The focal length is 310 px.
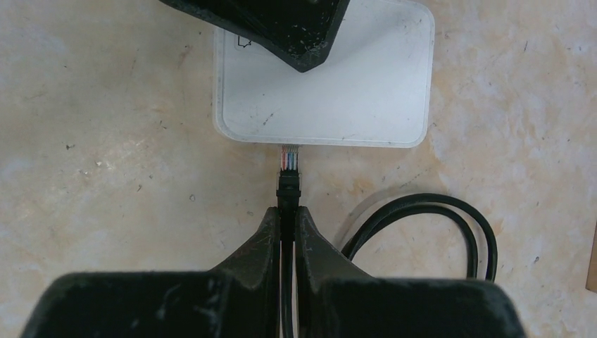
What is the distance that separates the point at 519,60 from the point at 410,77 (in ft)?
0.378

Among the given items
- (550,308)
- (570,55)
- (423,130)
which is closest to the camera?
(423,130)

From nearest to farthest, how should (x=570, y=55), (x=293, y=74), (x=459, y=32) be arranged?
(x=293, y=74) → (x=459, y=32) → (x=570, y=55)

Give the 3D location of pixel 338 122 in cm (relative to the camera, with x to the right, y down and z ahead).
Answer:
(1.8, -2.2, 13.6)

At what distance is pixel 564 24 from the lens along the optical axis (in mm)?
210

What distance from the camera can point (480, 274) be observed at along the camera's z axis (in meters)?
0.212

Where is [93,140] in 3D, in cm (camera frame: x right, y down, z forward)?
(-8.5, -1.3, 12.5)

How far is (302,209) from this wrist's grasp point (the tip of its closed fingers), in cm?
1.5

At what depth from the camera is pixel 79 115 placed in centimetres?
12.3

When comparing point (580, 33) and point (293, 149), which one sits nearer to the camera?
point (293, 149)

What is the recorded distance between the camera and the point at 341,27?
0.131m

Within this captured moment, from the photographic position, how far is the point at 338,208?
0.550 feet

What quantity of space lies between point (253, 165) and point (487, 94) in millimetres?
158

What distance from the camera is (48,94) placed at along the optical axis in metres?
0.118

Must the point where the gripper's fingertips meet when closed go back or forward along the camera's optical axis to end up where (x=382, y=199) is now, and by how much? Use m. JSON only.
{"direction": "forward", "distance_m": 0.028}

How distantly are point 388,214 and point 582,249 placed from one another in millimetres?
200

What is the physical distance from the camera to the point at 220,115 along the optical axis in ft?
0.440

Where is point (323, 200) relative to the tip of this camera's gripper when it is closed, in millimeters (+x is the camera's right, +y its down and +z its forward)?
(17, -5, 15)

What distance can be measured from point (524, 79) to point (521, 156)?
0.173 feet

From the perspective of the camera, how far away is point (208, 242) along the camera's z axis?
14.6 centimetres

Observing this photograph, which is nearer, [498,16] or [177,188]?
[177,188]

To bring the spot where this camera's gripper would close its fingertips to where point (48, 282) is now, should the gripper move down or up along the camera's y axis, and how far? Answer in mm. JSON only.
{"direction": "down", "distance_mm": 26}

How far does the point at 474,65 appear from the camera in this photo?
188mm

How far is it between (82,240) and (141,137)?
1.97 inches

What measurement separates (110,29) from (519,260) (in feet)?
0.952

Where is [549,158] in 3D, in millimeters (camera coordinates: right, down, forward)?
(185, -10, 222)
